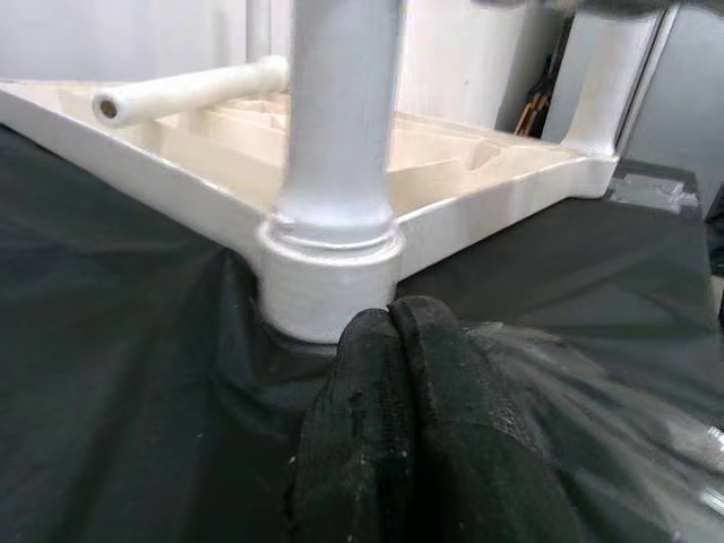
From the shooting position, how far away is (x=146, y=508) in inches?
4.20

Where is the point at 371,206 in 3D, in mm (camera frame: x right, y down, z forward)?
(2, -22, 158)

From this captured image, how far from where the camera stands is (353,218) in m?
0.155

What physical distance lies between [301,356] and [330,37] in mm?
105

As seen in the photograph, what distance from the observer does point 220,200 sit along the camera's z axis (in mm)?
210

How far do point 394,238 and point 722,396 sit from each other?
0.136 meters

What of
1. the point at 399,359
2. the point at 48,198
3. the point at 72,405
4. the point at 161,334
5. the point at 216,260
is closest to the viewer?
the point at 399,359

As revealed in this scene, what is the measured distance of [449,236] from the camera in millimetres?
244

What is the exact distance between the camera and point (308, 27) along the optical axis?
0.136m

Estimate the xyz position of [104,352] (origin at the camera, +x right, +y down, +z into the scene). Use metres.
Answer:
(-0.087, 0.028, 0.151)

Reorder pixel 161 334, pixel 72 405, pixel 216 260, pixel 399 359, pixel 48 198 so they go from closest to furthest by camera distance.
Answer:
pixel 399 359 → pixel 72 405 → pixel 161 334 → pixel 216 260 → pixel 48 198

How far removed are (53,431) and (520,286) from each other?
0.203m

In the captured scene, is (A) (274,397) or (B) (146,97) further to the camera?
(B) (146,97)

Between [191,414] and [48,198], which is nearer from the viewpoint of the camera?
[191,414]

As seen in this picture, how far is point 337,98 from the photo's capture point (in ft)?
0.465

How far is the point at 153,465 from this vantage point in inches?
4.60

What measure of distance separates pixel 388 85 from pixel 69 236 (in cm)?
17.6

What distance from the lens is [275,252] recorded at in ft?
0.533

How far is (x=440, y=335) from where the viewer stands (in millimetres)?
75

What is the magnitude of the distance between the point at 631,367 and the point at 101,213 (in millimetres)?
270

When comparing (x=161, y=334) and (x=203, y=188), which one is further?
(x=203, y=188)

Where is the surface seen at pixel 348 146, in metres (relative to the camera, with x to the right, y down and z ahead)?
(-0.005, -0.040, 0.149)

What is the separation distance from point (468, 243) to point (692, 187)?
1.229 ft
